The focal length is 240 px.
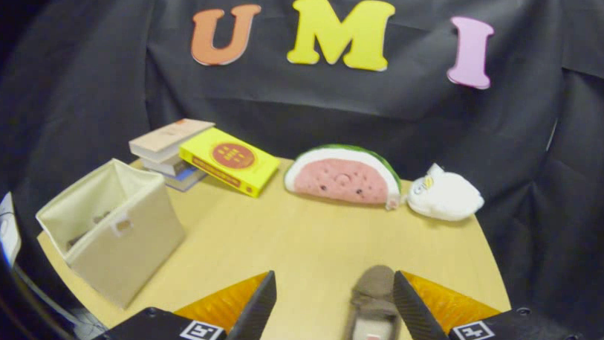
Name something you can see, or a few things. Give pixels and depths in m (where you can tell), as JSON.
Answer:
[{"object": "open beige storage box", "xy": [112, 228]}, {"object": "shoe", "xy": [372, 321]}, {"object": "wooden table", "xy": [299, 247], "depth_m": 0.480}]

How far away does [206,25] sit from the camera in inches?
31.10

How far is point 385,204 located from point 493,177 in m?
0.552

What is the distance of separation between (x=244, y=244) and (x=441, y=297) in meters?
0.452

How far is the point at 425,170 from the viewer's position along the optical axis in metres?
0.828

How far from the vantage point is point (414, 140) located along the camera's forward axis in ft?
2.586

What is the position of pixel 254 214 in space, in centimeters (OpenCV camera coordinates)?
(-12.1, 12.6, 58.1)

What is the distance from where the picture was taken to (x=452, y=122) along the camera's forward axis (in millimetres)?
709

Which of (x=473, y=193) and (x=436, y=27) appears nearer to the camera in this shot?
(x=473, y=193)

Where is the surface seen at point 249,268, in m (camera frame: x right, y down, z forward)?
(-0.109, 0.217, 0.425)

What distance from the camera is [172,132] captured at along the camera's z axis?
0.754m

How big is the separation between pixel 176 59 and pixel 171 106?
268 millimetres

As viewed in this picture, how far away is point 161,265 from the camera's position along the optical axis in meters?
0.401

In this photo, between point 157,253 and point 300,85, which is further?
point 300,85

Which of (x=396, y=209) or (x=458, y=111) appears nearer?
(x=396, y=209)

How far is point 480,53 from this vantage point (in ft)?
1.805

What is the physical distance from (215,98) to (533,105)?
1277mm

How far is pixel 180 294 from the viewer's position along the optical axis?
344 mm
